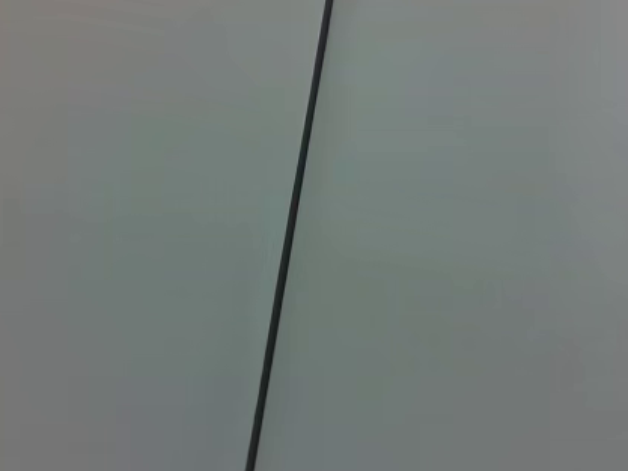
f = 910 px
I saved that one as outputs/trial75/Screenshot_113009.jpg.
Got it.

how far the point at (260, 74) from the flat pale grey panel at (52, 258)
Around 13.3 centimeters, point to point.
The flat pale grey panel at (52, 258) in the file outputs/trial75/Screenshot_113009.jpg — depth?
It's 40.1 centimeters away.
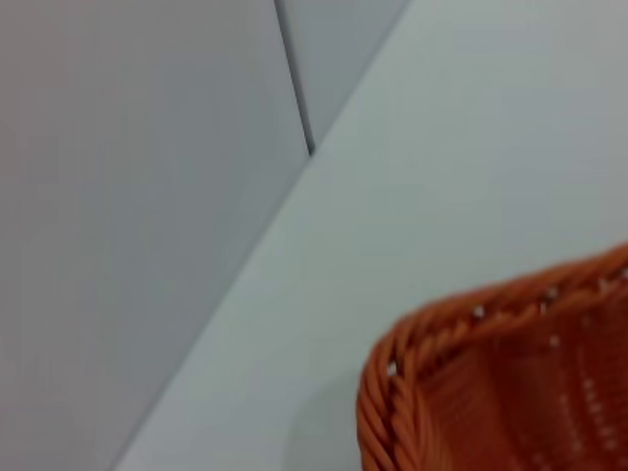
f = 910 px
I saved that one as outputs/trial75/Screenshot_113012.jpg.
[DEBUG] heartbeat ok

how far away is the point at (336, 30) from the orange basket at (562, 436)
Just about 19.0 centimeters.
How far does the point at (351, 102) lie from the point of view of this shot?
Maybe 43.3 centimeters.
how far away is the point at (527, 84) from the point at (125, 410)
It comes to 23.1 centimeters.
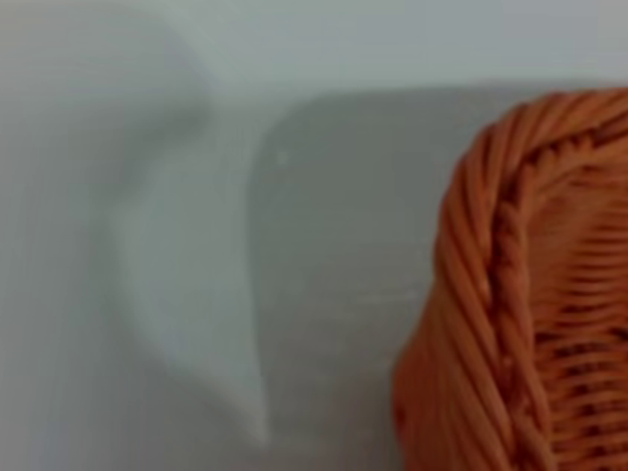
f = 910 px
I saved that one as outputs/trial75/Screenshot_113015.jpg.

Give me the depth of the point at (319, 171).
The camera is 26.5 centimeters from the point at (319, 171).
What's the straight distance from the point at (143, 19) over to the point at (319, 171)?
Around 6.6 centimeters.
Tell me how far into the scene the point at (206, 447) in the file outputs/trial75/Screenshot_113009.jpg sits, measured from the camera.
About 38.9 centimeters.
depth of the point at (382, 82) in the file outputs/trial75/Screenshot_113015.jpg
Close to 28.2 centimeters.
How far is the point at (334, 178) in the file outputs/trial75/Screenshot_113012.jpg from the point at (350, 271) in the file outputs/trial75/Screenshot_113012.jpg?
~5.1 centimeters
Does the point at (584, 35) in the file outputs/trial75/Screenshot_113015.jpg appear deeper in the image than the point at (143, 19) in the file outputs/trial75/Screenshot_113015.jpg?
Yes.
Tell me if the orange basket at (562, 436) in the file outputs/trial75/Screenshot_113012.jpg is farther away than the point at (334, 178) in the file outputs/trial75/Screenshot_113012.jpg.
No.
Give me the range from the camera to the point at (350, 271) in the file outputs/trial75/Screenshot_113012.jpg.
I'd say 38.3 centimeters.
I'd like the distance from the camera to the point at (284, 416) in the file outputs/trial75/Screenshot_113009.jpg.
The camera is 39.9 centimeters from the point at (284, 416) in the file outputs/trial75/Screenshot_113009.jpg.
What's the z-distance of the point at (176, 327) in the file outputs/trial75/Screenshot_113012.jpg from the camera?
It's 35.5 centimeters away.
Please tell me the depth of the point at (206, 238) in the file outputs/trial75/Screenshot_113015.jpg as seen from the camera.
Approximately 24.4 centimeters.
